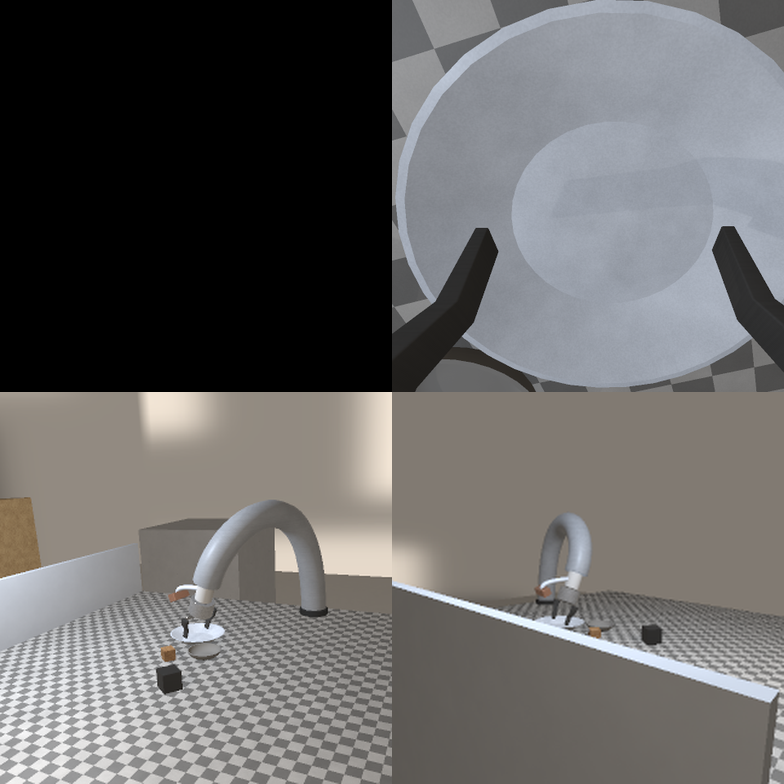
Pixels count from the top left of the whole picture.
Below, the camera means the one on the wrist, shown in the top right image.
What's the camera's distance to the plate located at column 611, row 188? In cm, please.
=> 11.6
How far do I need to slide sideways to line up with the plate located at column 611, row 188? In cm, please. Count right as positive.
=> 0.3
